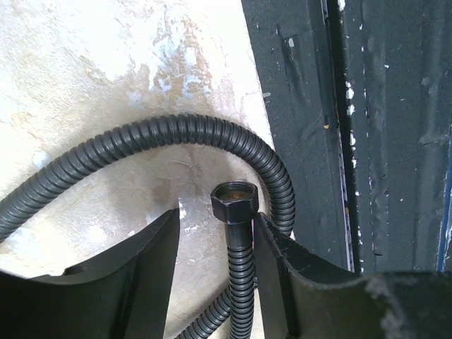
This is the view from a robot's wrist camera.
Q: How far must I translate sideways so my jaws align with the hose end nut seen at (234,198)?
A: right: 0.4 in
